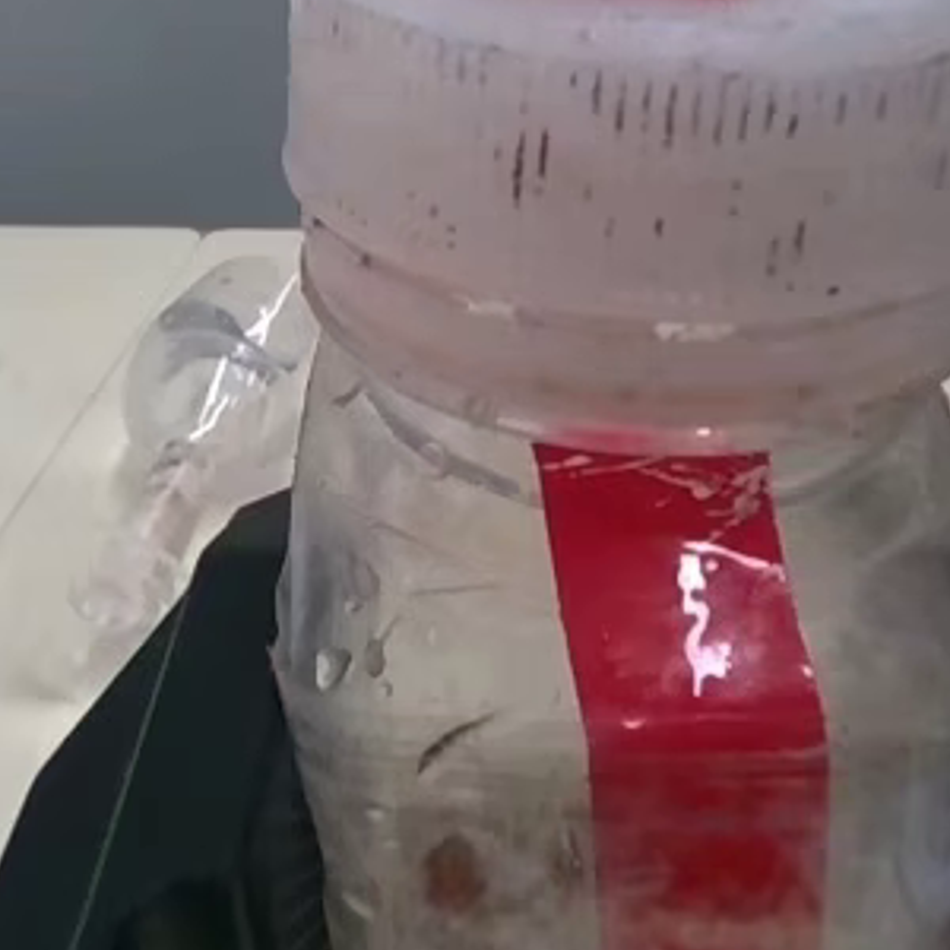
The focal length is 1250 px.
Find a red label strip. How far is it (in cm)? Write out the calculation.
Location: (695, 676)
Opposite edges: (593, 807), (826, 781)
Size in the image = sqrt((826 - 593)^2 + (807 - 781)^2) = 234 px
True size: about 1.1 cm
Depth = focal length * true size / size in the image = 1250 * 1.1 / 234 = 5.9 cm
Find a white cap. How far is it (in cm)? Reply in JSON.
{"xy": [653, 216], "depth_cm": 5.5}
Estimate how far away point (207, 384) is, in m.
0.407
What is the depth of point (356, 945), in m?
0.067
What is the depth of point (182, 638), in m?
0.071
